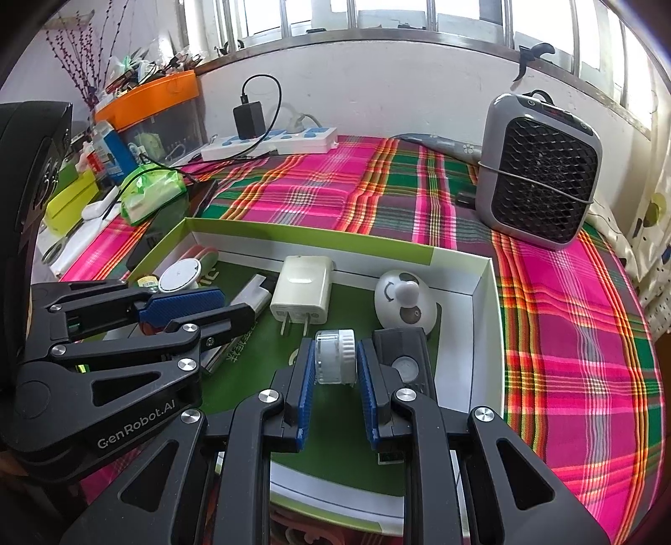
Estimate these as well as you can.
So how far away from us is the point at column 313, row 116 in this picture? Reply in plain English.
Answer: 0.434 meters or so.
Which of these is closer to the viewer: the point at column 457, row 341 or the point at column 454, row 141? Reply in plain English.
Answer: I'd say the point at column 457, row 341.
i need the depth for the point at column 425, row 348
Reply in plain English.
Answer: Its depth is about 0.114 meters.
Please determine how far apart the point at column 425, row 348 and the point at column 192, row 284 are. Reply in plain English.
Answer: It's about 0.138 meters.
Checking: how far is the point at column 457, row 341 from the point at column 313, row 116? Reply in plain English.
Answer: approx 0.481 meters
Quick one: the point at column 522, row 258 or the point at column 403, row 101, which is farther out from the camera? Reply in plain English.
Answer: It's the point at column 403, row 101.
